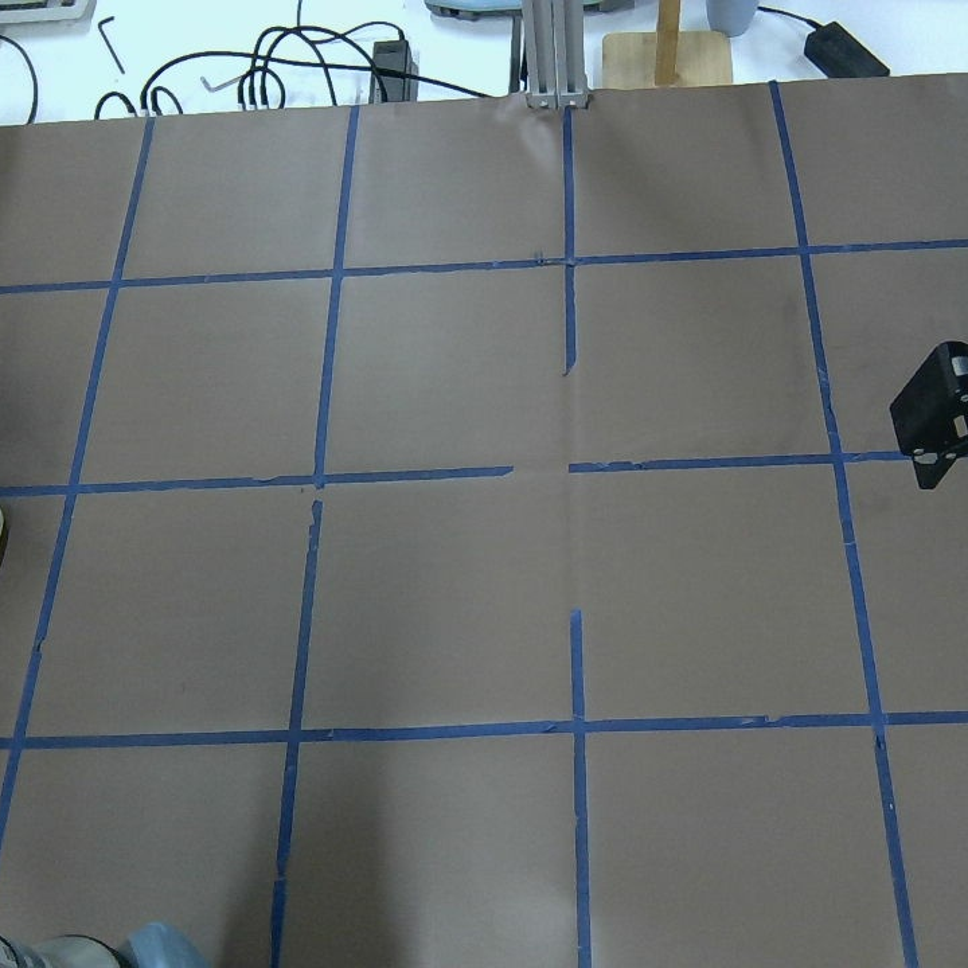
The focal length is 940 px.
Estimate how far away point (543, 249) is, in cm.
98.8
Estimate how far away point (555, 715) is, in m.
0.789
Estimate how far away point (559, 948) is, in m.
0.717
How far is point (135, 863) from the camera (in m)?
0.760
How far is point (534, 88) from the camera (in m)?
1.042
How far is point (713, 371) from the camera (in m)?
0.917
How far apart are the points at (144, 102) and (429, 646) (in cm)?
80.9
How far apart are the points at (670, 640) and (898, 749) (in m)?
0.204
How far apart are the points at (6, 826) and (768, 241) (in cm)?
88.7
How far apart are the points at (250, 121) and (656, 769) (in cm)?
85.0
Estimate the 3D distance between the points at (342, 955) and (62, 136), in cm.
95.9
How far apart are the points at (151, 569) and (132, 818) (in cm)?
21.8
